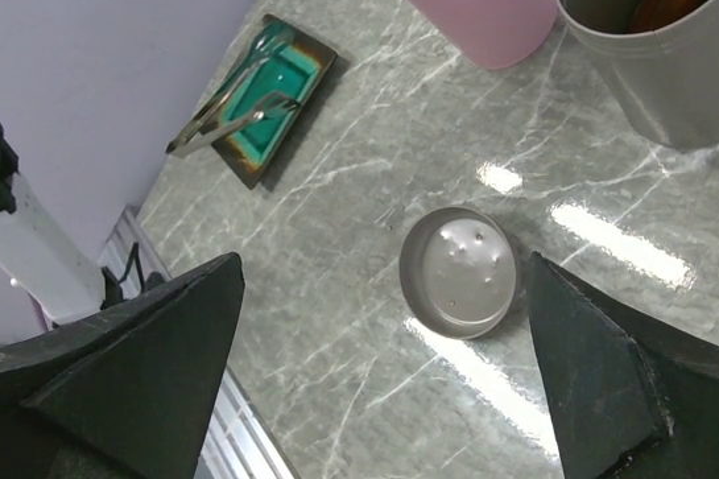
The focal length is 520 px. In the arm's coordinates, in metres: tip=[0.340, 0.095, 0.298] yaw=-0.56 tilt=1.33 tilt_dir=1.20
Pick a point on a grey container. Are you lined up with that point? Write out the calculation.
Grey container: pixel (690, 82)
Going straight down, the gripper lands at: (640, 355)
Gap right in the image ≈ 0.075 m
Gap up in the image ≈ 0.139 m
Image right, in the arm's axes = (cos(yaw), sin(yaw)) = (cos(-0.56), sin(-0.56)) = (0.847, -0.531)
Image up, in the arm's axes = (-sin(yaw), cos(yaw)) = (0.531, 0.847)
Move = gap right × image right + gap up × image up = 0.075 × (0.847, -0.531) + 0.139 × (0.531, 0.847) = (0.137, 0.078) m
New position = tip + move = (0.340, 0.095) + (0.137, 0.078) = (0.477, 0.173) m
Length of the move = √(0.137² + 0.078²) = 0.158 m
Lined up (within 0.02 m)? 0.158 ≥ 0.02, so no
